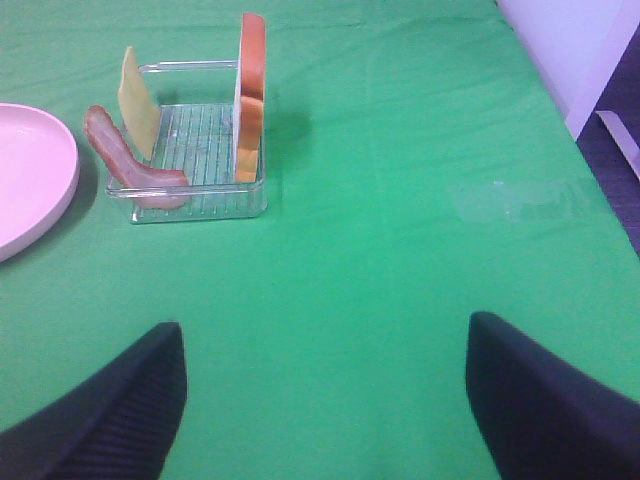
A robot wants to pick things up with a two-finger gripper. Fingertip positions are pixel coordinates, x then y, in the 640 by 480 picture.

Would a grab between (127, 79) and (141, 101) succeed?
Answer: No

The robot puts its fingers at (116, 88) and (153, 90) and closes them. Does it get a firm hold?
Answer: Yes

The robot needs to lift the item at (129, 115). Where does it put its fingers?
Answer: [[104, 101], [159, 101]]

